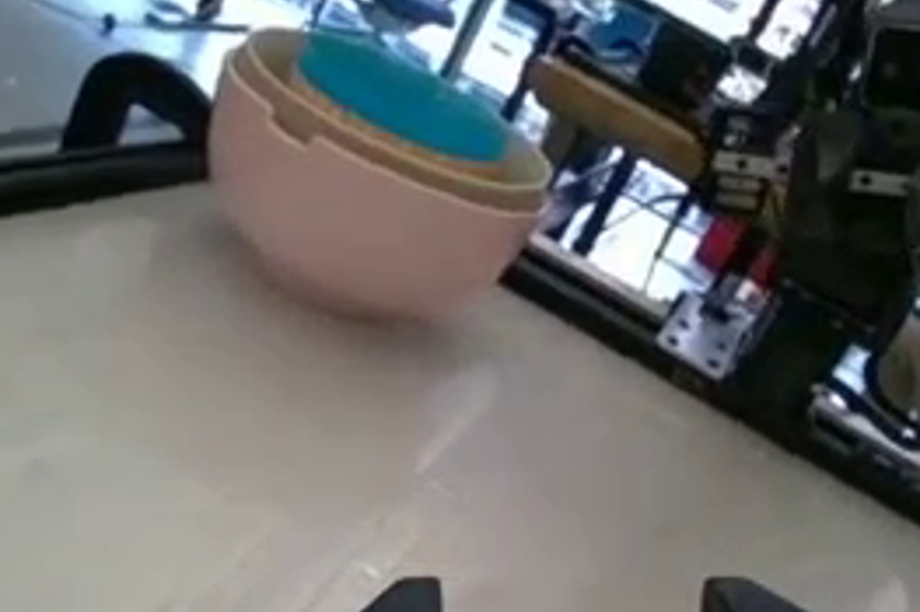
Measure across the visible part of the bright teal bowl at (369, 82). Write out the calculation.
True size ~ 11.5 cm
Opposite edges: (306, 49), (501, 152)
Apparent size = sqrt((501 - 306)**2 + (152 - 49)**2) = 221 px
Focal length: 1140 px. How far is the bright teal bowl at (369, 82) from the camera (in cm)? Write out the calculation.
Depth = focal length * true size / apparent size = 1140 * 11.5 / 221 = 59.3 cm
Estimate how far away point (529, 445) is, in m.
0.567
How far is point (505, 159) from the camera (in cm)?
61.2
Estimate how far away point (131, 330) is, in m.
0.480
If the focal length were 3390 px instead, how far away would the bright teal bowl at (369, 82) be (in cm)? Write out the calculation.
Depth = focal length * true size / apparent size = 3390 * 11.5 / 221 = 176.4 cm
